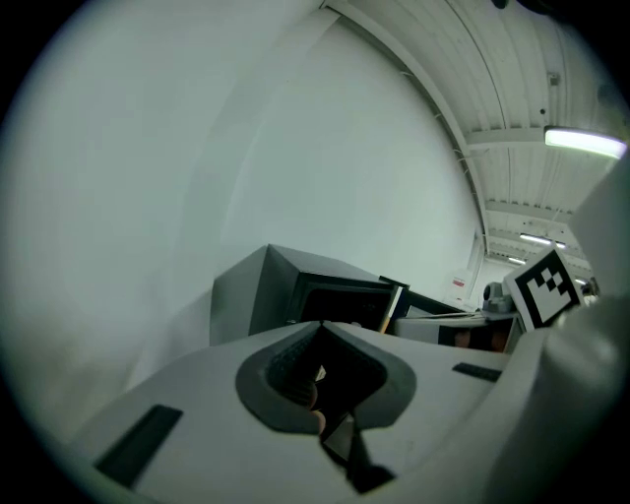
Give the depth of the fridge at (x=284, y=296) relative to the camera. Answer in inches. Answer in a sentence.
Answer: In camera coordinates, the fridge at (x=284, y=296) has a depth of 12.4 inches.
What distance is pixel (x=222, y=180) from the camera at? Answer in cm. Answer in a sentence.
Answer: Pixel (x=222, y=180) lies at roughly 40.9 centimeters from the camera.
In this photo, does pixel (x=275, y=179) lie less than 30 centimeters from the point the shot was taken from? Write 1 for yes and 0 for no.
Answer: 0
